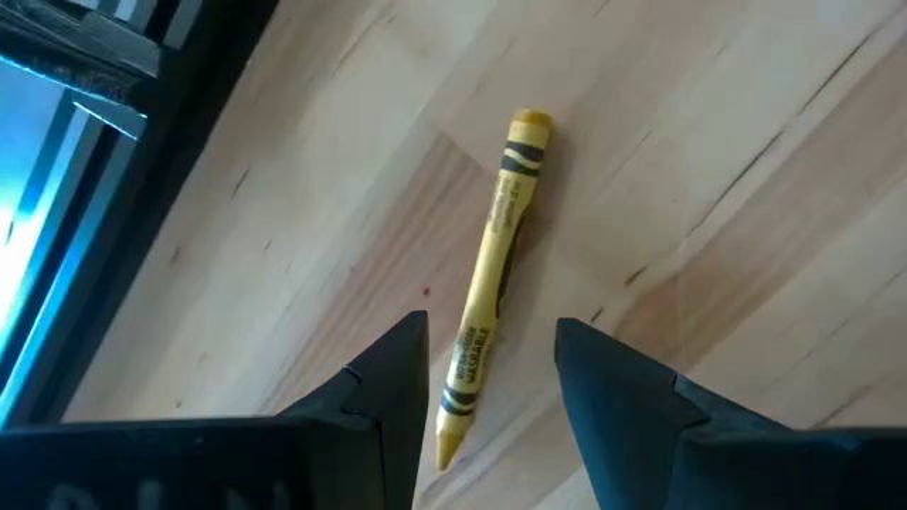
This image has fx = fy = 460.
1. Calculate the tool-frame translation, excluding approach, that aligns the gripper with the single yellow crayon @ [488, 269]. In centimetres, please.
0.4 cm left, then 1.5 cm up
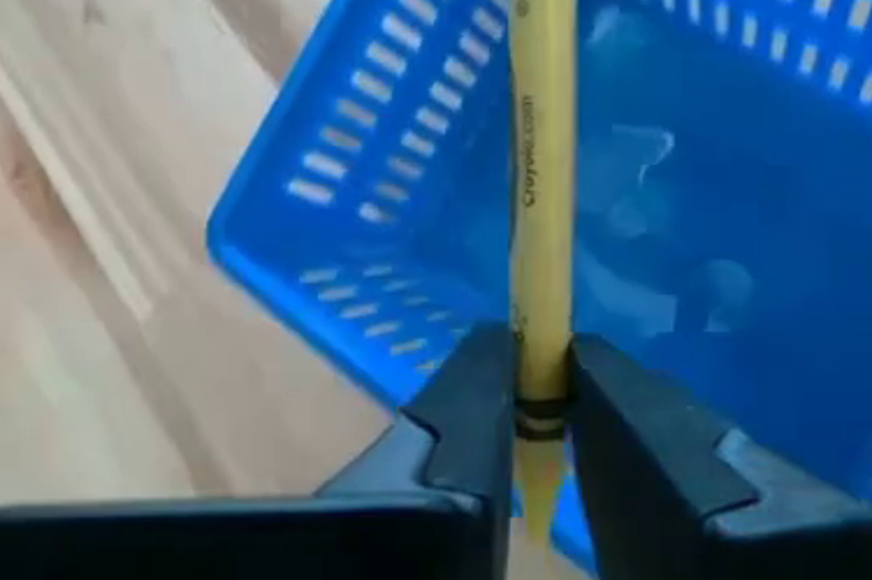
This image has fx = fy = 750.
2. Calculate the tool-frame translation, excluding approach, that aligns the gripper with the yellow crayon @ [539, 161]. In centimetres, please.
0.3 cm left, then 3.0 cm up
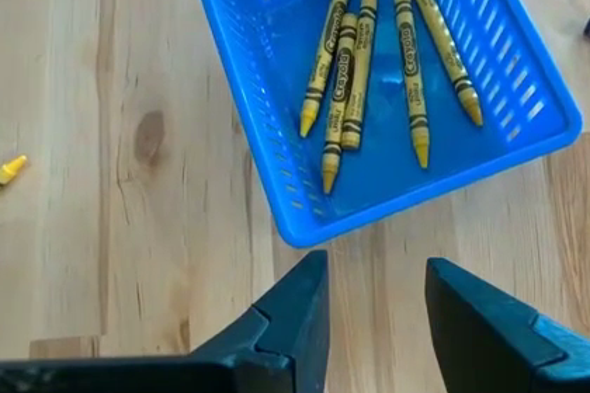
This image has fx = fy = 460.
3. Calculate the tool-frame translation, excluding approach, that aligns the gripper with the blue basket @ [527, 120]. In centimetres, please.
6.3 cm right, then 2.0 cm up
